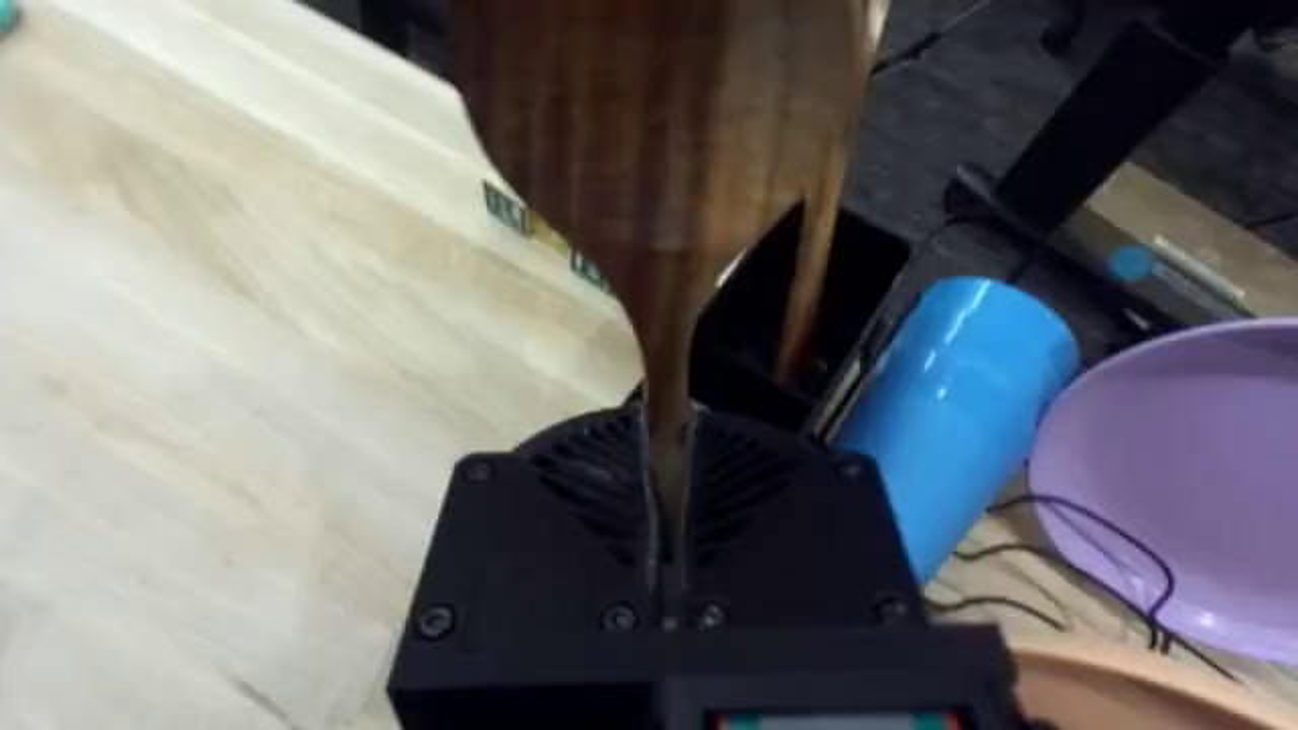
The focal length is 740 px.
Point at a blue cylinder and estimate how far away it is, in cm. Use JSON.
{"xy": [954, 414], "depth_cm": 30.0}
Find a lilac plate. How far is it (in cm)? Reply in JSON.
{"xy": [1187, 487], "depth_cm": 31.8}
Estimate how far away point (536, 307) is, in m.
0.396
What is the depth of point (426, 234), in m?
0.407
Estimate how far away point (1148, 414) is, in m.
0.306
